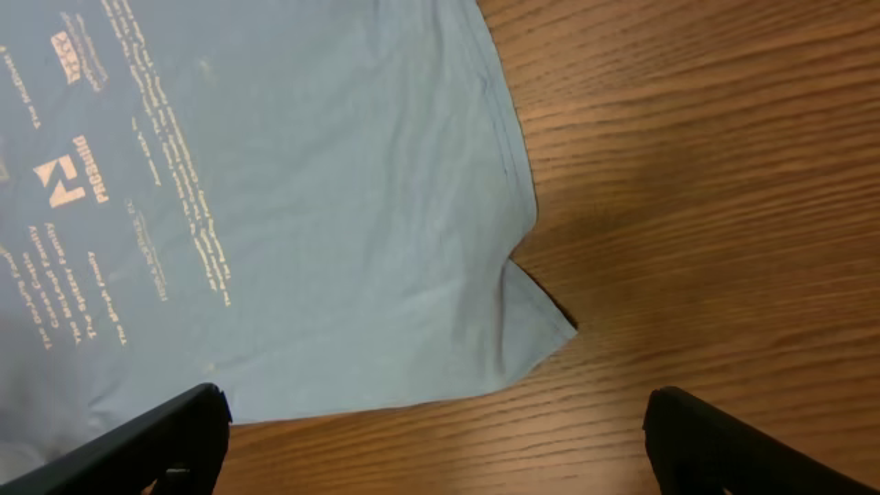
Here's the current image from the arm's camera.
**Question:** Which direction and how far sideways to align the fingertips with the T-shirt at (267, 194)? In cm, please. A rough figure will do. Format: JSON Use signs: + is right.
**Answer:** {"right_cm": -13}

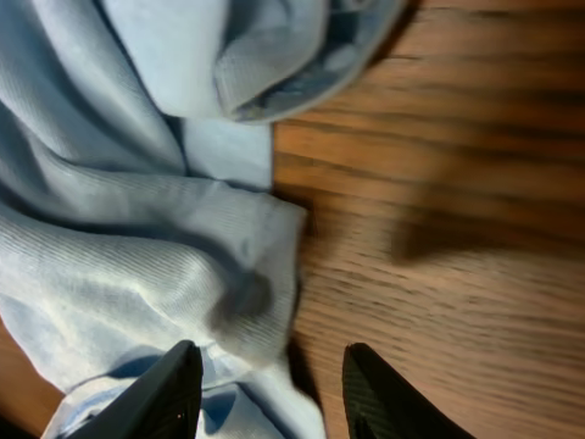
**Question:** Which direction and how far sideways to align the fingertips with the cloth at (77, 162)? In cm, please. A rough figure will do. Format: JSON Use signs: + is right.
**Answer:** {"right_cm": -5}

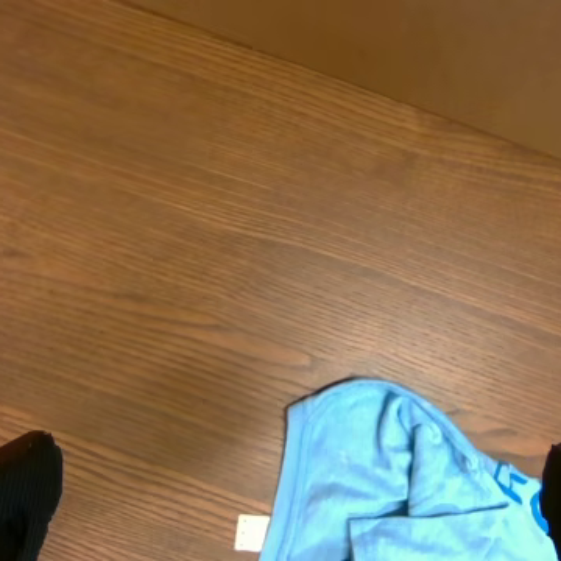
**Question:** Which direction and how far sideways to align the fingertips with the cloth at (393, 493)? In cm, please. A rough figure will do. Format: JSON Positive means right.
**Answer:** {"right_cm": 7}

